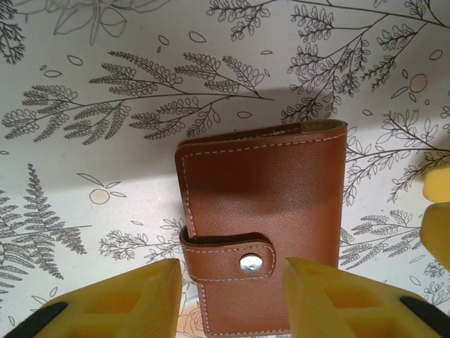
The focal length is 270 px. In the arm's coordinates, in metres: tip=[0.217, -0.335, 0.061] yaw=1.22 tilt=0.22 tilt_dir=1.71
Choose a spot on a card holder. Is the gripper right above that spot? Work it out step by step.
Card holder: at (261, 189)
Going straight down, the gripper lands at: (221, 234)
Offset right in the picture ≈ 0.016 m
Offset up in the picture ≈ 0.021 m
Picture right, in the arm's axes = (cos(yaw), sin(yaw)) = (cos(1.22), sin(1.22)) = (0.344, 0.939)
Picture up, in the arm's axes = (-sin(yaw), cos(yaw)) = (-0.939, 0.344)
Move = offset right × picture right + offset up × picture up = 0.016 × (0.344, 0.939) + 0.021 × (-0.939, 0.344) = (-0.014, 0.022) m
Goal = tip + move = (0.217, -0.335) + (-0.014, 0.022) = (0.203, -0.313) m
Distance to move = √((-0.014)² + 0.022²) = 0.026 m
Lined up (within 0.02 m)? 0.026 ≥ 0.02, so no
